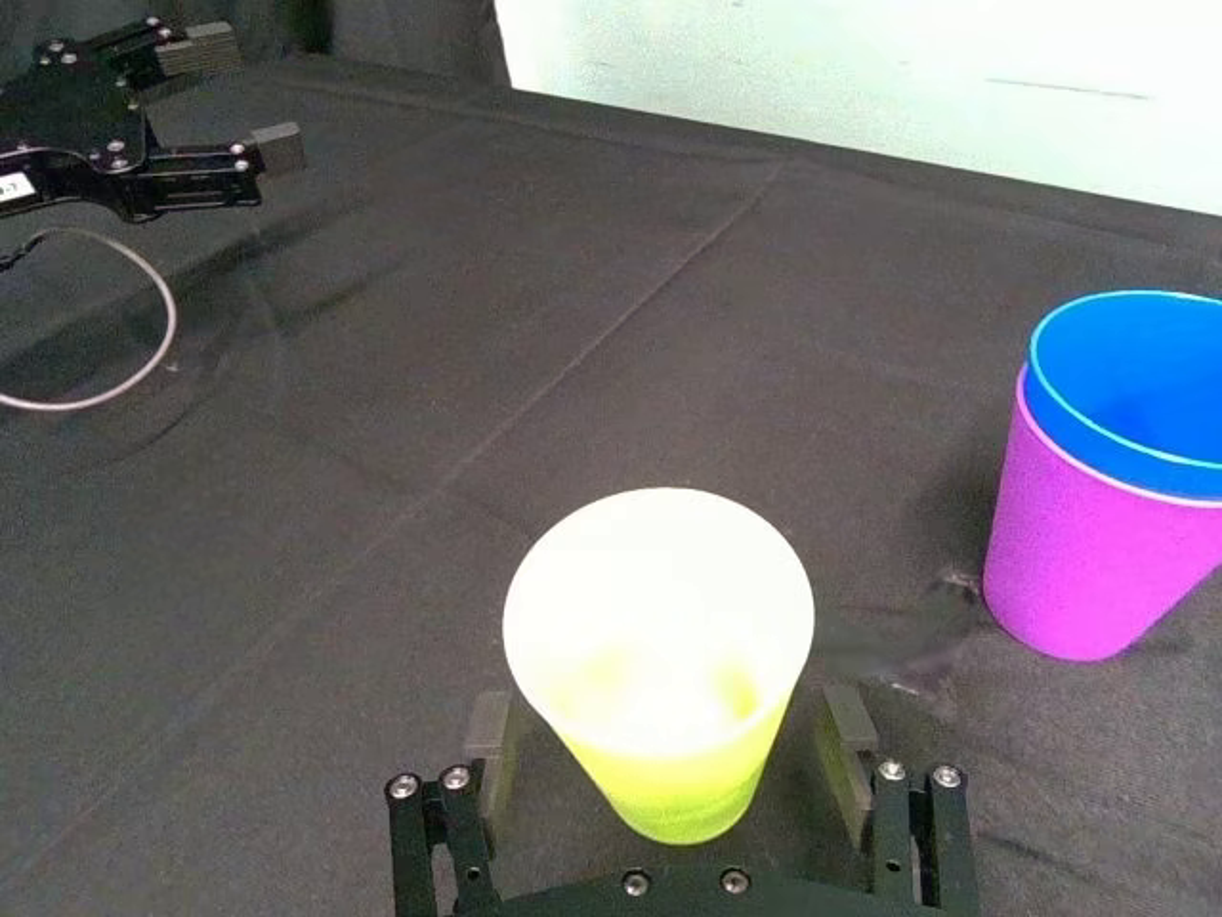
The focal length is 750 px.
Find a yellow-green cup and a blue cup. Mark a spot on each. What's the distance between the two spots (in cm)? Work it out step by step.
Yellow-green cup: at (659, 612), depth ≈ 18.7 cm
Blue cup: at (1121, 390), depth ≈ 20.5 cm
Difference in the image plane ≈ 14.0 cm
Depth difference = 20.5 - 18.7 = 1.8 cm
Distance = sqrt(difference in the image plane^2 + depth difference^2) = sqrt(14.0^2 + 1.8^2) = 14.1 cm
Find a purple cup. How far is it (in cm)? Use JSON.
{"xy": [1096, 554], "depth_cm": 18.1}
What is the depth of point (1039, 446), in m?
0.176
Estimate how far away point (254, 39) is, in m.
0.740
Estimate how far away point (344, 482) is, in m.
0.311
